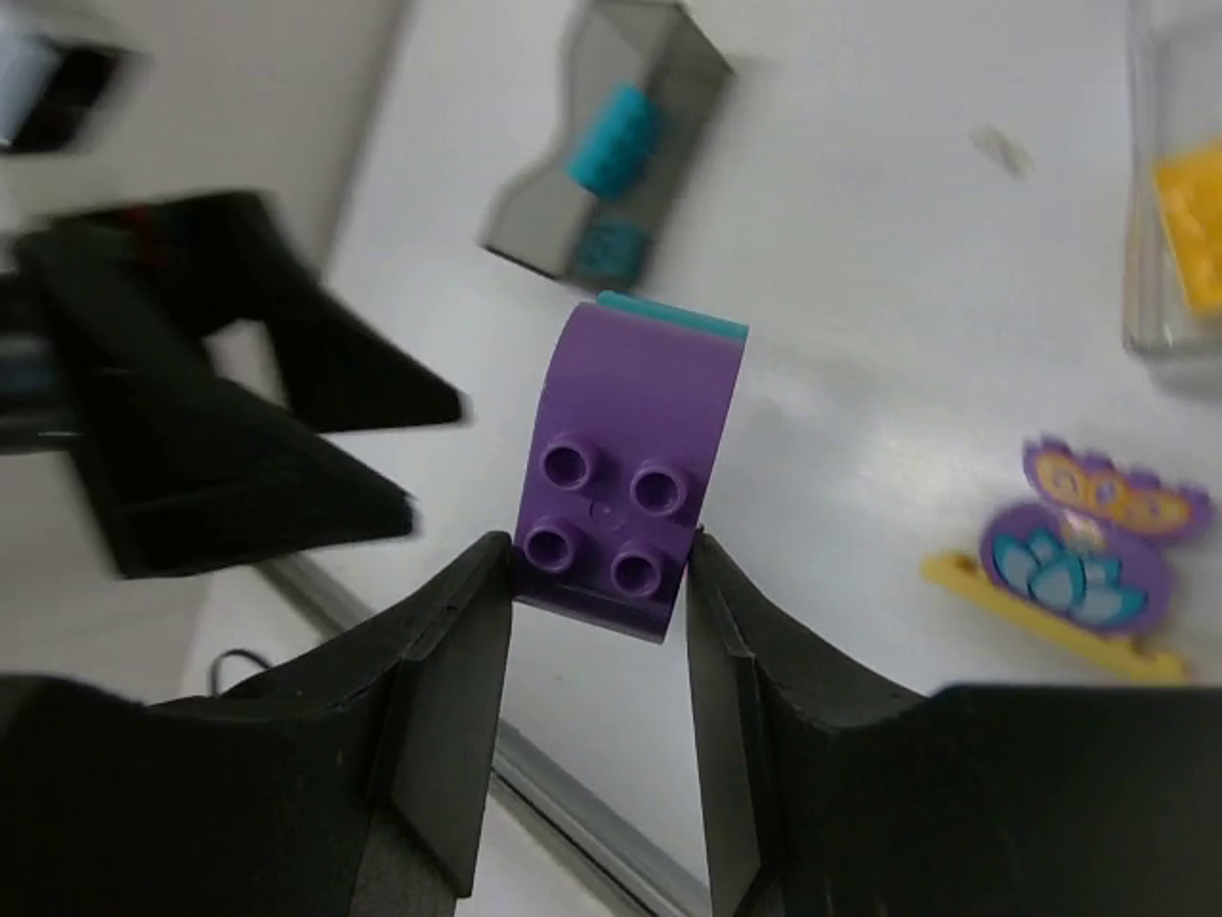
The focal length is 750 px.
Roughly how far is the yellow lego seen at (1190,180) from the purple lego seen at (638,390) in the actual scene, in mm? ~269 millimetres
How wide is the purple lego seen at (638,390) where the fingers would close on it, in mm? ~30 millimetres
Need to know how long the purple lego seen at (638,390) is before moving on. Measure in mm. ~55 millimetres
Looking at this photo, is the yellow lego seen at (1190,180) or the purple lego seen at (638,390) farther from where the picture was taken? the yellow lego
